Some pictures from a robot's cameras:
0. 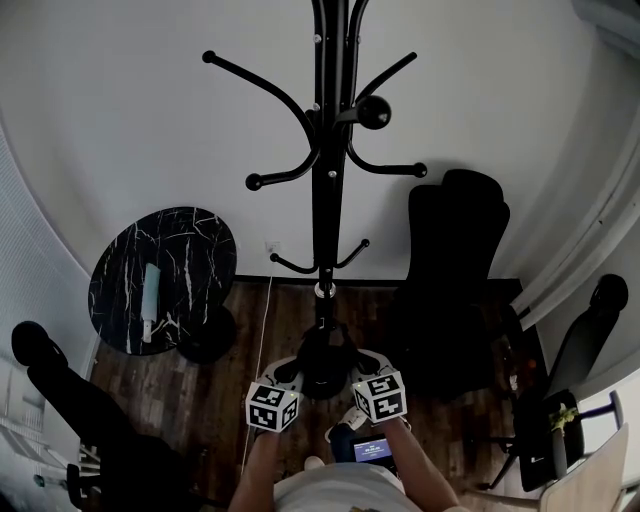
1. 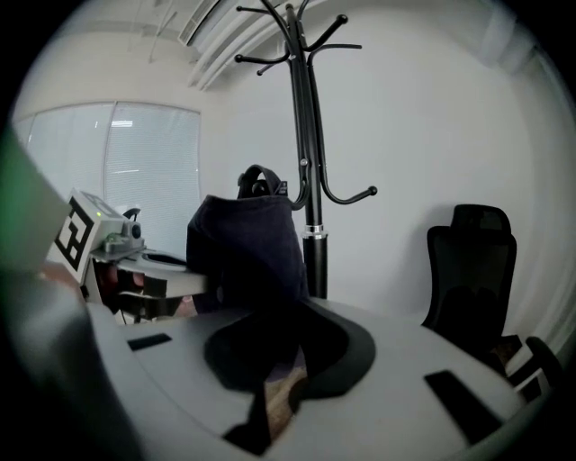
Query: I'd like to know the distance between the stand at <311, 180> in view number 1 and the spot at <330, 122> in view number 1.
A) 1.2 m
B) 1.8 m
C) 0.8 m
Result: C
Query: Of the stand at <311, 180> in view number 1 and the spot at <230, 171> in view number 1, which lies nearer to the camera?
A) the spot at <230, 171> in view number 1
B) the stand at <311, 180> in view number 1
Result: B
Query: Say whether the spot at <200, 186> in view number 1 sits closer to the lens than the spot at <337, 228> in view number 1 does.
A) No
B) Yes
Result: A
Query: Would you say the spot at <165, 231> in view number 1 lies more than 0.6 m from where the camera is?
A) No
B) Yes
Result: B
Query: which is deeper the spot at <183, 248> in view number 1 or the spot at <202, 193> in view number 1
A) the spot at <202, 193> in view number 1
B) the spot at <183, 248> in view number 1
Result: A
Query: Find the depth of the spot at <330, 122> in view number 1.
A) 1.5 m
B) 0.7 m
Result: B
